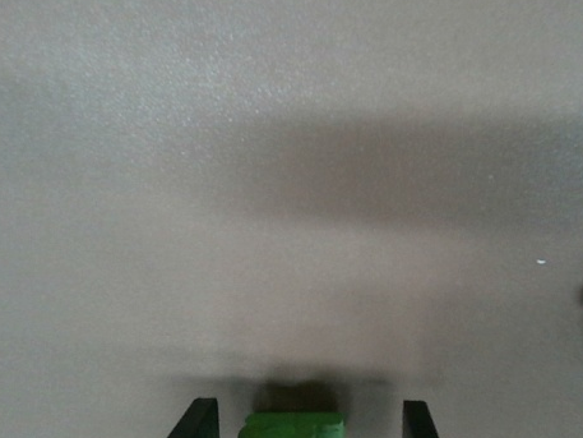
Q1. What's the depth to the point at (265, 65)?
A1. About 14.5 cm.

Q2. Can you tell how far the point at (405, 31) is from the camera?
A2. About 13.9 cm.

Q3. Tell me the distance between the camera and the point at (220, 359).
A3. About 16.2 cm.

